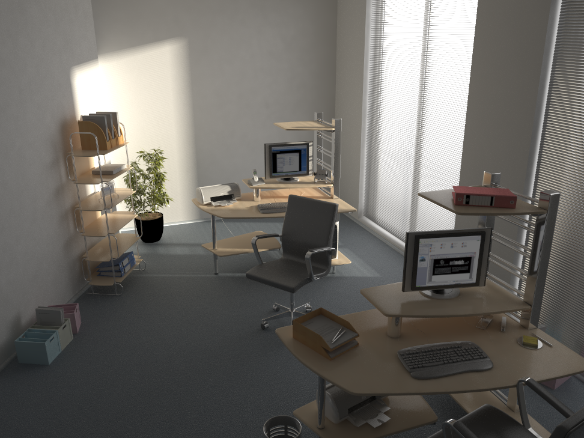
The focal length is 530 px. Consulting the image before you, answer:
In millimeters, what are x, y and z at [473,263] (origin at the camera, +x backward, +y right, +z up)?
(-3140, 1076, -263)

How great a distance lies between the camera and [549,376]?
2701 mm

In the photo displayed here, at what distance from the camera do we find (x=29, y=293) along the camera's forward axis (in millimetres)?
4383

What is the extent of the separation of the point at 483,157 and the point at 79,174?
3.66m

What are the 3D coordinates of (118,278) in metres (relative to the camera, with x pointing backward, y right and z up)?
(-5.19, -1.68, -0.58)

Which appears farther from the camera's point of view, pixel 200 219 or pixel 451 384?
pixel 200 219

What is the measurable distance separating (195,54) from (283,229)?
9.73 feet

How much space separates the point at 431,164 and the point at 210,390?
124 inches

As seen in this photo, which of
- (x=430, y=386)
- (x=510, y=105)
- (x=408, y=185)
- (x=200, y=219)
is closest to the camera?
(x=430, y=386)

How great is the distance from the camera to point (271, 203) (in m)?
5.35

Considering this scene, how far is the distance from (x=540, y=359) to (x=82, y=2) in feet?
16.0

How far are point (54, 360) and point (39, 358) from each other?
0.11 m

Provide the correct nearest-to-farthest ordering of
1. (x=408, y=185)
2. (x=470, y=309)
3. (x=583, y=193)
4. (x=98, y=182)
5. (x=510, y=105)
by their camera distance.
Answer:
1. (x=470, y=309)
2. (x=583, y=193)
3. (x=510, y=105)
4. (x=98, y=182)
5. (x=408, y=185)

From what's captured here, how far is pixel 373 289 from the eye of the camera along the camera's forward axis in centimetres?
328

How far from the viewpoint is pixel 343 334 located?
295cm

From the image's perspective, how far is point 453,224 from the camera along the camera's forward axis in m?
5.21

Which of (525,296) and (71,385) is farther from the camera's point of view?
(71,385)

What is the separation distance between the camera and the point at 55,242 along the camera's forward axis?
187 inches

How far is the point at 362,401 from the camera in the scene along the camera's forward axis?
3170 mm

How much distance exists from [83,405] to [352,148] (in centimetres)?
457

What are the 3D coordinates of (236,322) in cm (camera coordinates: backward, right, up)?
(-465, -49, -90)

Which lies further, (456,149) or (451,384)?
(456,149)

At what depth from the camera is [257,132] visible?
7046 mm
